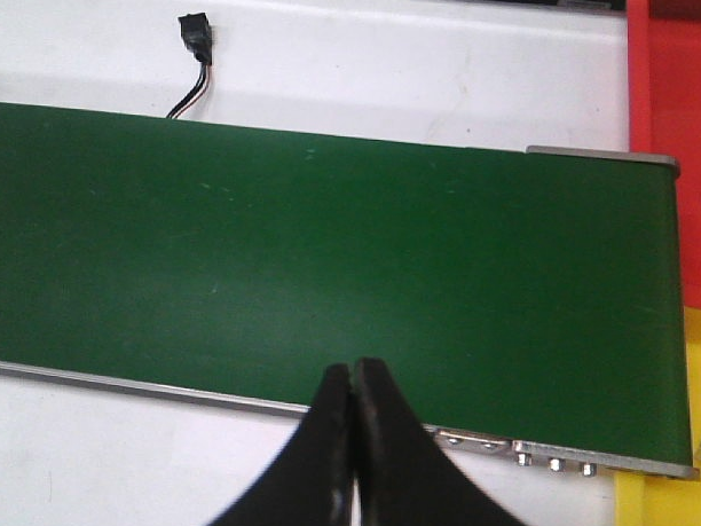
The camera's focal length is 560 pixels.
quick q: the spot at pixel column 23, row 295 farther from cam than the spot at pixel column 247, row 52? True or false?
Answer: False
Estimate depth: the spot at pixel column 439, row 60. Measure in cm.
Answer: 41.6
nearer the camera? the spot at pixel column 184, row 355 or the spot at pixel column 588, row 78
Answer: spot at pixel column 184, row 355
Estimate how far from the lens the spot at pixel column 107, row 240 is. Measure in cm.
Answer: 30.1
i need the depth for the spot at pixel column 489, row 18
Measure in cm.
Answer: 42.8
